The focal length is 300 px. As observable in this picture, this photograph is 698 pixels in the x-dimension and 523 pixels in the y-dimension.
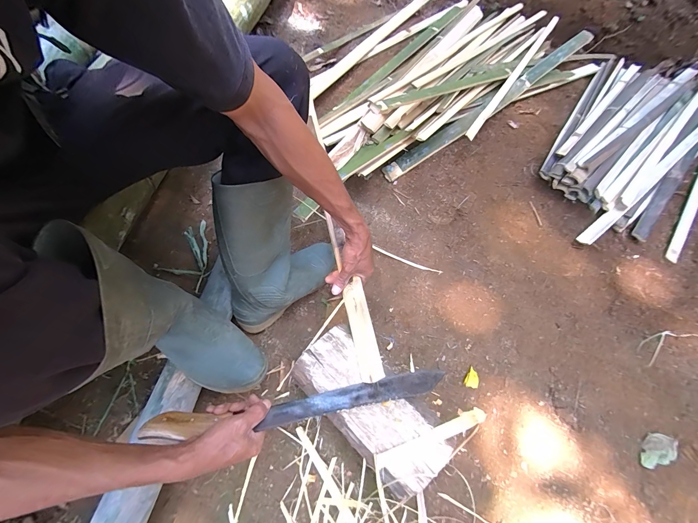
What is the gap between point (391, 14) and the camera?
3.866ft

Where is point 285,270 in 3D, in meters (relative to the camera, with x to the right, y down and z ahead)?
(-0.121, 0.017, 0.572)

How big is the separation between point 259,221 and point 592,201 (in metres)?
0.817

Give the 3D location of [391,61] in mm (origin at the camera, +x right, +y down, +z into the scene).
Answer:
(144, -680, 1015)

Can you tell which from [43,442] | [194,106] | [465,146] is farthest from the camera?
[465,146]

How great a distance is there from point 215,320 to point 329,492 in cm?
36.1

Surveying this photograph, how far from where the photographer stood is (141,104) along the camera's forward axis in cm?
37.9

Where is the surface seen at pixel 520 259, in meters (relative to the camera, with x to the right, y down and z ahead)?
(0.428, -0.006, 0.748)

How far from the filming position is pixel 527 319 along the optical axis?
2.280 feet

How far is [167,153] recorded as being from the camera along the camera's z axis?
0.423 m

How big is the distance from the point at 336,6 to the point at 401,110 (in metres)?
0.813

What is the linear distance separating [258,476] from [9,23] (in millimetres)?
639

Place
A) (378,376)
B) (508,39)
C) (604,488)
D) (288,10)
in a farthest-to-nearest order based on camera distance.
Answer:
(288,10), (508,39), (604,488), (378,376)

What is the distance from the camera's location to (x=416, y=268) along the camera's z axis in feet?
2.414

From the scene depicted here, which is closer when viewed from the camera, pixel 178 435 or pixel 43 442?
pixel 43 442

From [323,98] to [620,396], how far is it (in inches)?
43.49

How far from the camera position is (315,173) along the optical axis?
0.403 m

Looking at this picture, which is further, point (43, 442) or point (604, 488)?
point (604, 488)

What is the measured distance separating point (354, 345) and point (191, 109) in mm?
429

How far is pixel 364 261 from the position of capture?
52.6 centimetres

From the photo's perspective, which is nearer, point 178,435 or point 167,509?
point 178,435

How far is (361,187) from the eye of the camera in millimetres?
833

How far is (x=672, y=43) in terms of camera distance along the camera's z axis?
4.497 feet
